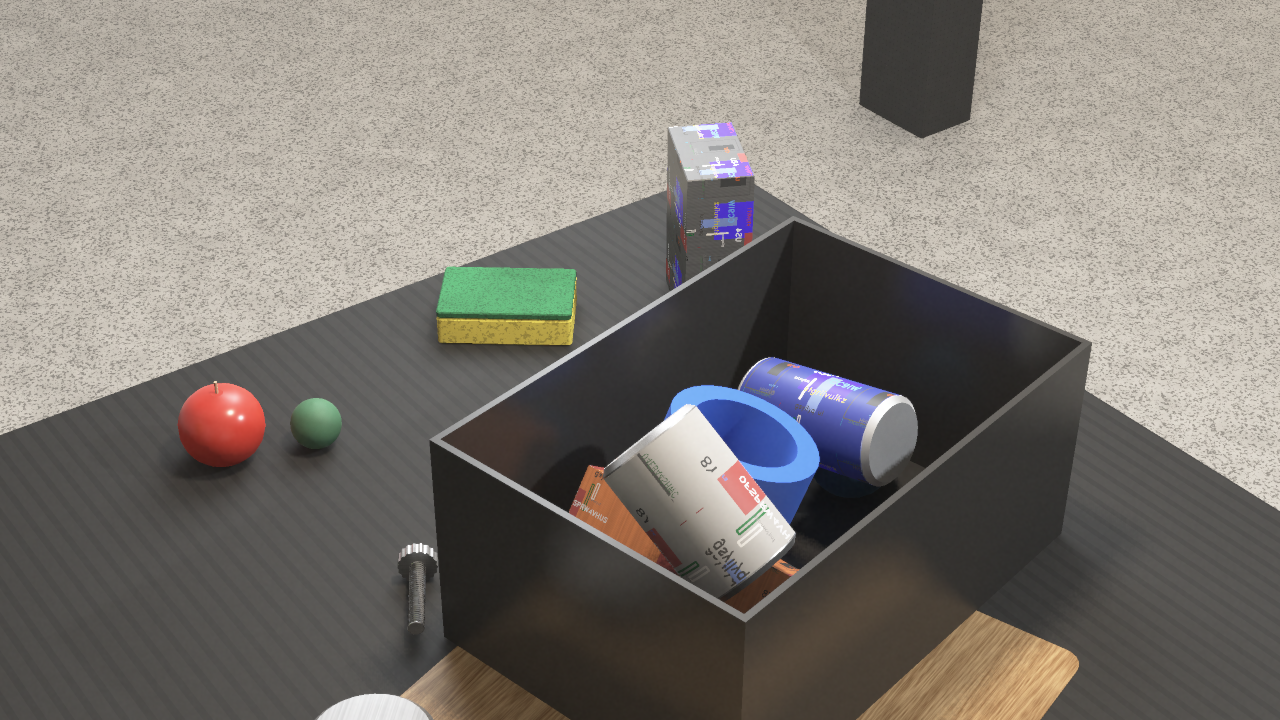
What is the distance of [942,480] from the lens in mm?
1224

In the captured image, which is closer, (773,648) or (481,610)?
(773,648)

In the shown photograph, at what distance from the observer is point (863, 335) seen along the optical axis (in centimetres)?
146.6

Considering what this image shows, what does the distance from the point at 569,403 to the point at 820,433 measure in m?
0.177

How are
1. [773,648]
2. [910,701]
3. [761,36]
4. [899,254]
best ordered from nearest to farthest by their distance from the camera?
[773,648] < [910,701] < [899,254] < [761,36]

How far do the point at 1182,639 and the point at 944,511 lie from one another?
21.9 centimetres

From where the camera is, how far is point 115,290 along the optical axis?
10.891 feet

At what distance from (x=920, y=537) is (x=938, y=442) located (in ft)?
0.786

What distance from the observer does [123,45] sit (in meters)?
4.125

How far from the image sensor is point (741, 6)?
4.296 metres

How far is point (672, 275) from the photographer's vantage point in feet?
5.488

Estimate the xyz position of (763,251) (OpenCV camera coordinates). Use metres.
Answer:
(0.093, -0.081, 1.446)

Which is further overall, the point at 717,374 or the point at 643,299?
the point at 643,299

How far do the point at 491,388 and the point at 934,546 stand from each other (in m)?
0.460

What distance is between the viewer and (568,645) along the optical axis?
122.8 centimetres

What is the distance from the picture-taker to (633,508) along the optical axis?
1195mm

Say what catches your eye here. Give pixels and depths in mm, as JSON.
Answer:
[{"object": "bolt", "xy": [417, 574], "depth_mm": 1355}, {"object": "can", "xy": [841, 418], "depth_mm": 1339}]

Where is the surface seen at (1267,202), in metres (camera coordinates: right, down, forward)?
(1.165, -0.292, 3.577)
